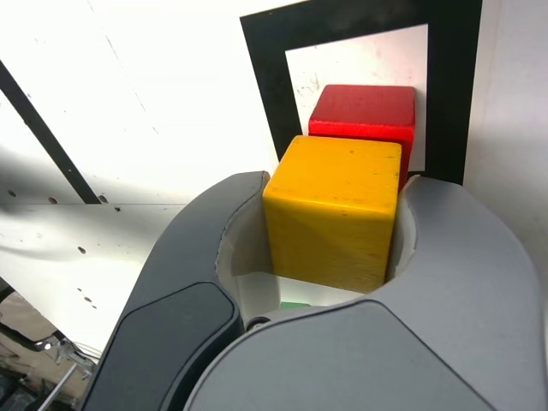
1. As the image shows it, is the red cube at pixel column 378, row 113 left or right of the thin black strip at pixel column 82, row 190?
right
2. Is the width of the yellow cube at pixel column 330, row 196 greater than 7 centimetres?
no
3. If you use the thin black strip as a reference, is the yellow cube at pixel column 330, row 196 on the left or the right in the photo?
right
4. With respect to the red cube at pixel column 378, row 113, does the thin black strip appear down or up in the frame?
down
5. When the red cube at pixel column 378, row 113 is the comparison point, does the thin black strip sit farther from the camera or closer to it?
farther
6. In the image, is the red cube at pixel column 378, row 113 up or down from the yellow cube at pixel column 330, row 196?
up
7. With respect to the camera, is the thin black strip moved farther or closer when it's brought to the yellow cube at pixel column 330, row 196?
closer
